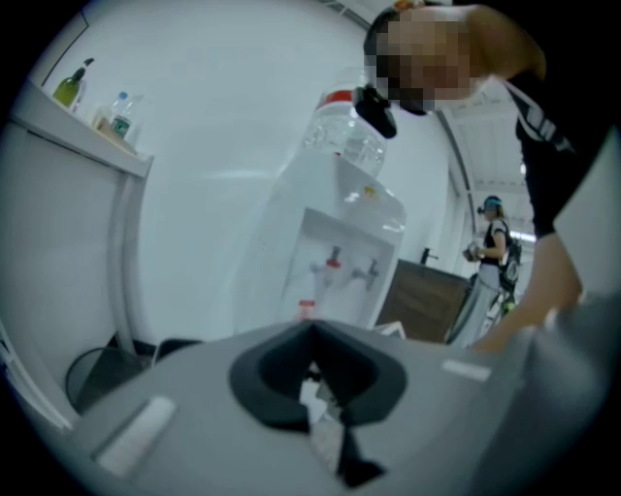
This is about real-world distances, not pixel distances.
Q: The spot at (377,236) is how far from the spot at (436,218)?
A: 149.1 cm
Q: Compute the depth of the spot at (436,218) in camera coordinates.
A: 121.7 cm
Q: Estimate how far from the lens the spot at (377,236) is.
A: 29.5 cm
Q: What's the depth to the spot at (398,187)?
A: 82.1 cm
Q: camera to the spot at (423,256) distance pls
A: 113.7 cm
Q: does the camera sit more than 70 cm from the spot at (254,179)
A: No
